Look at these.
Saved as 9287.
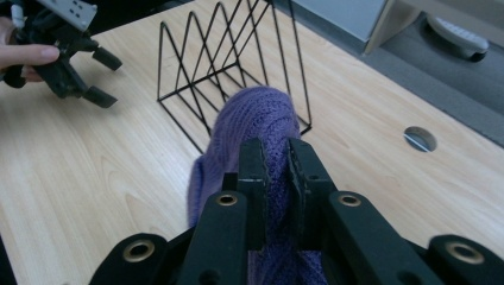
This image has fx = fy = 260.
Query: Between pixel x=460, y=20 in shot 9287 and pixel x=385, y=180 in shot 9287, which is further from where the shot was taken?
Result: I think pixel x=460, y=20 in shot 9287.
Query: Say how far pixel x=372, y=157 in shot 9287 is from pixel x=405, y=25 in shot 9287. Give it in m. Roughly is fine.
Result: 1.66 m or so.
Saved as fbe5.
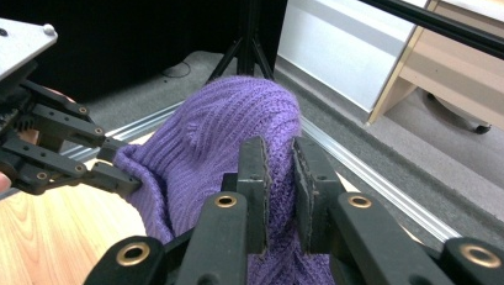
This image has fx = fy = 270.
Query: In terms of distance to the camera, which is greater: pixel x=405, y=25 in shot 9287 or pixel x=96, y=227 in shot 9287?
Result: Pixel x=405, y=25 in shot 9287 sits farther back.
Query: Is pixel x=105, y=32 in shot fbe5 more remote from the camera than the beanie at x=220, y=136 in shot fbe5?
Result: Yes.
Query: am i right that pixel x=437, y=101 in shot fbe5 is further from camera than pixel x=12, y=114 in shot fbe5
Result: Yes.
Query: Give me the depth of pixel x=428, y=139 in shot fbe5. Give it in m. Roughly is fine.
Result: 1.43 m.
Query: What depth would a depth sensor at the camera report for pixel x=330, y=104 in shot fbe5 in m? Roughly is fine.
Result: The depth is 1.58 m.
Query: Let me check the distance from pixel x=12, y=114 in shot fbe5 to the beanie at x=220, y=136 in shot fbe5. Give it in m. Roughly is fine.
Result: Approximately 0.15 m.
